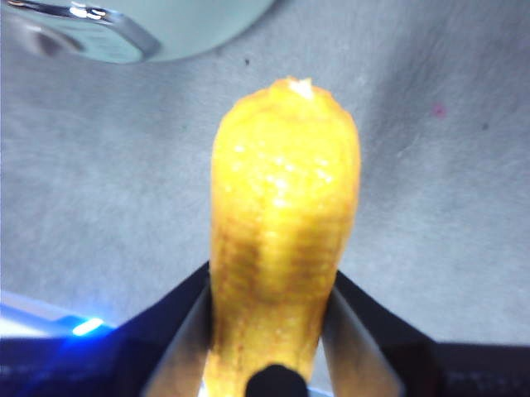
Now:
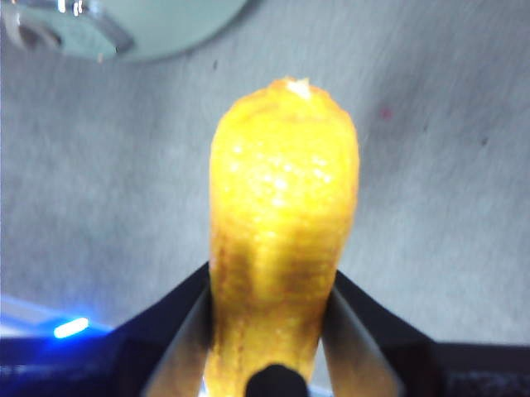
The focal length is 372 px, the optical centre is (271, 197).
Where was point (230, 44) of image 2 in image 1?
[263, 37]
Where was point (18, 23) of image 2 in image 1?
[35, 31]
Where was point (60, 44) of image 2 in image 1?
[81, 51]
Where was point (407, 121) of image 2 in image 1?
[462, 120]
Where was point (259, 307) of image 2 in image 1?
moved
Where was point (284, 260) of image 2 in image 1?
moved
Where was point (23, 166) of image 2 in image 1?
[52, 172]
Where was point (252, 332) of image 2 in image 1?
moved
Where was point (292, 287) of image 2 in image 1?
moved
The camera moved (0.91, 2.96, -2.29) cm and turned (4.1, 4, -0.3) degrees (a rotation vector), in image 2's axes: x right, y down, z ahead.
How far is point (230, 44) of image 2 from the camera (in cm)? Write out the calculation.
Match in image 1: (263, 37)
Lens distortion: small
With the camera's turn undone = (263, 37) rotated by (-4.1, -4, 0.3) degrees = (238, 67)
Shift in y = 67 - 44 = 23 px
Pixels from centre = 67 - 197 = -130 px
Depth = (focal length * move down - pixels from centre * move ahead) / shift = (372 * 2.96 - (-130) * (-2.29)) / 23 = (1101.12 - 297.7) / 23 = 803.42 / 23 = 34.9 cm
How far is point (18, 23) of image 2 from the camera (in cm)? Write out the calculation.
Match in image 1: (35, 31)
Lens distortion: small
With the camera's turn undone = (35, 31) rotated by (-4.1, -4, 0.3) degrees = (5, 54)
Shift in y = 54 - 23 = 31 px
Pixels from centre = 54 - 197 = -143 px
Depth = (focal length * move down - pixels from centre * move ahead) / shift = (372 * 2.96 - (-143) * (-2.29)) / 31 = (1101.12 - 327.47) / 31 = 773.65 / 31 = 25.0 cm
